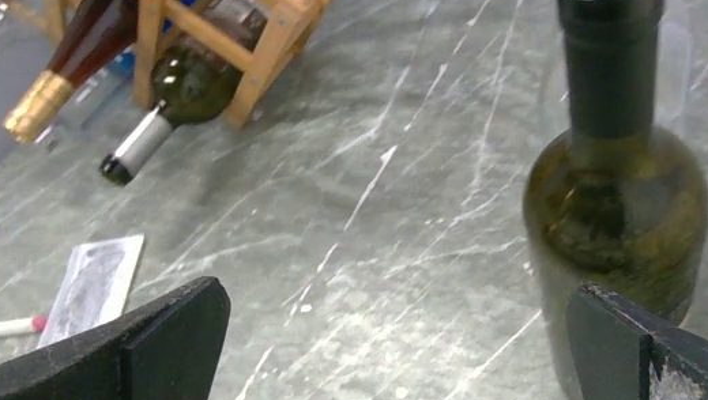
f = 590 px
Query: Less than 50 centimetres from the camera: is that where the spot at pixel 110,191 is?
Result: no
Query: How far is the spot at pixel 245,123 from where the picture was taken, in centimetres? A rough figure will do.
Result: 66
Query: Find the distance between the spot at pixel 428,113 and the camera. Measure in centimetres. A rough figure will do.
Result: 57
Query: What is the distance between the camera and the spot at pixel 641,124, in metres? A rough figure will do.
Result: 0.18
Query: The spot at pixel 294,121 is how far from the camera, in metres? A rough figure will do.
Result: 0.63
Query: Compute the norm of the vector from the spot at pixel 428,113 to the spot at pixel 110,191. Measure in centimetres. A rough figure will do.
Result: 35
